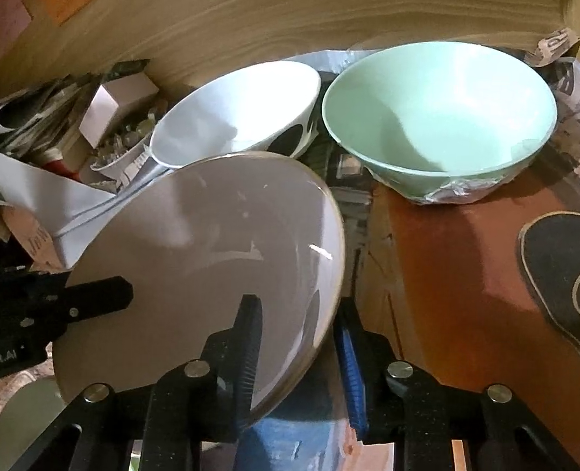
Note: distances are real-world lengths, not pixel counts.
**Question:** What's the as-the-crow-flies distance from the spot at pixel (323, 400) to the spot at pixel (233, 204)?
**Answer:** 11.4 cm

**Question:** When you look at this photo, can you tell me which of the two, the spot at pixel (233, 204) or the spot at pixel (451, 315), is positioned farther away from the camera that took it?
**Answer:** the spot at pixel (233, 204)

**Question:** How much distance separates the camera from the spot at pixel (424, 325)?
**Answer:** 14.2 cm

**Question:** Camera distance of the spot at pixel (517, 211)?
**Answer:** 15.7 cm

**Question:** Estimate the distance between the camera and the spot at pixel (565, 163).
**Answer:** 15.9 cm

**Question:** Where along the depth axis is the spot at pixel (455, 278), counting from the camera?
**Answer:** 15.0 cm

**Question:** Distance of the spot at pixel (323, 400) from the lens?
**Answer:** 13.6 cm

**Question:** How far is the spot at pixel (455, 278) to the spot at pixel (451, 315)?
**Answer:** 2.1 cm

